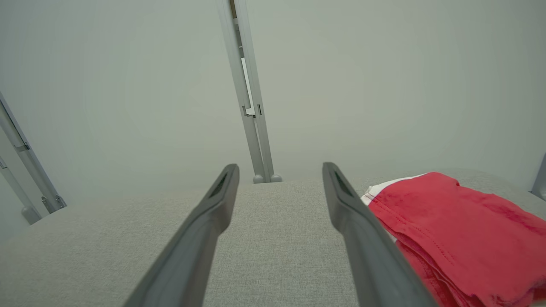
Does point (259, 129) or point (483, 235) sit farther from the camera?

point (259, 129)

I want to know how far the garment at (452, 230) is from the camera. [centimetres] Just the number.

20.0

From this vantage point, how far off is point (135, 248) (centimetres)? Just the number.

33.3

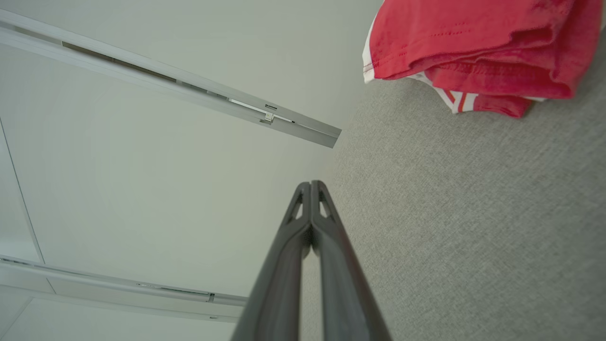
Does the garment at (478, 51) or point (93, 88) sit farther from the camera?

point (93, 88)

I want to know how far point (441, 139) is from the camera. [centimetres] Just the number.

19.7

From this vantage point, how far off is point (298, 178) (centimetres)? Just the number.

84.3

